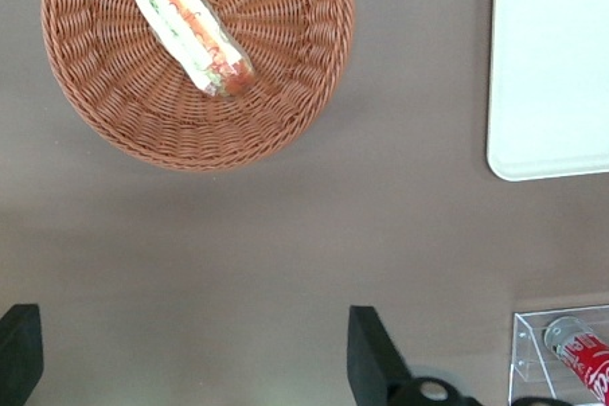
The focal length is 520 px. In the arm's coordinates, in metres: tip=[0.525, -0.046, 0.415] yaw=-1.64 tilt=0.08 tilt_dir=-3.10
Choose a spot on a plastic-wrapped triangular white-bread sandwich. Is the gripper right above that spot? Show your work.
Plastic-wrapped triangular white-bread sandwich: at (187, 26)
Where the gripper would land: (220, 103)
Error right in the picture ≈ -0.026 m
Error up in the picture ≈ 0.081 m
Picture right, in the arm's axes = (cos(yaw), sin(yaw)) = (cos(-1.64), sin(-1.64)) = (-0.069, -0.998)
Picture up, in the arm's axes = (-sin(yaw), cos(yaw)) = (0.998, -0.069)
Move = error right · picture right + error up · picture up = -0.026 · (-0.069, -0.998) + 0.081 · (0.998, -0.069) = (0.083, 0.020) m
New position = tip + move = (0.525, -0.046) + (0.083, 0.020) = (0.608, -0.026) m
Length of the move = √(0.083² + 0.020²) = 0.085 m
Lined up (within 0.02 m)? 0.085 ≥ 0.02, so no
